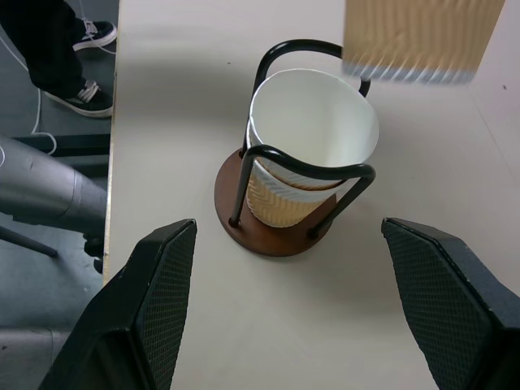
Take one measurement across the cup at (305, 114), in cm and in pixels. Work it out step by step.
Real span ≈ 7.5 cm
Edges: (252, 97), (377, 137)
Apparent span = sqrt((377 - 252)^2 + (137 - 97)^2) = 131 px
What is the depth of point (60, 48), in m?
0.975
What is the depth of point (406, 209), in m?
0.302
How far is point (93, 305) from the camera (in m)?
0.062
